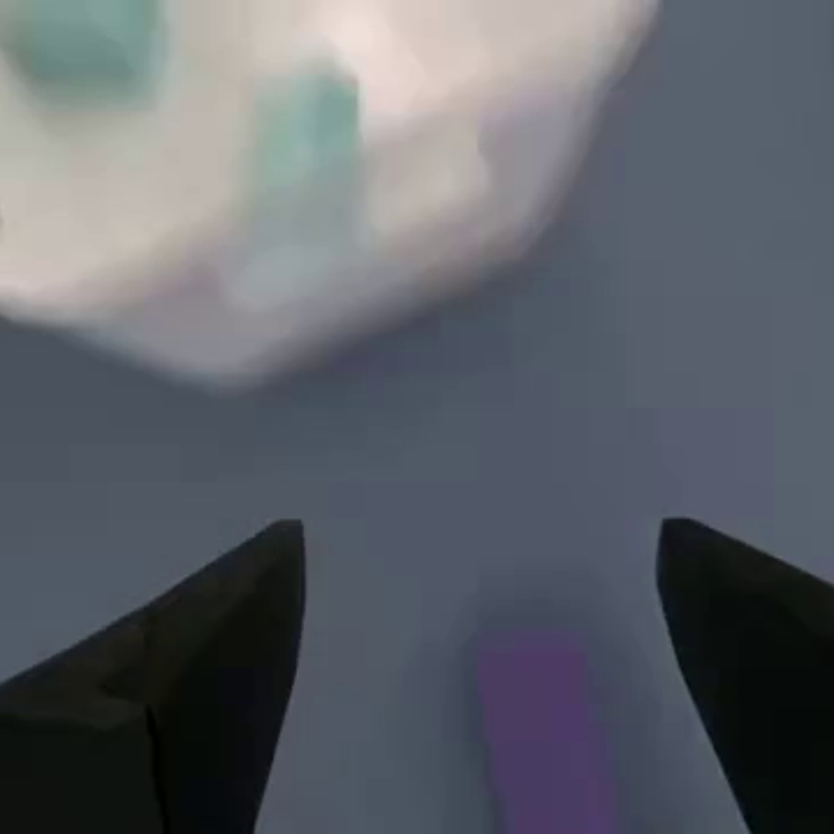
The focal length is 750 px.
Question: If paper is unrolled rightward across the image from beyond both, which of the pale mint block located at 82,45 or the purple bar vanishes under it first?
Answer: the pale mint block

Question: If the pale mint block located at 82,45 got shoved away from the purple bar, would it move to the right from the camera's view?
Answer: no

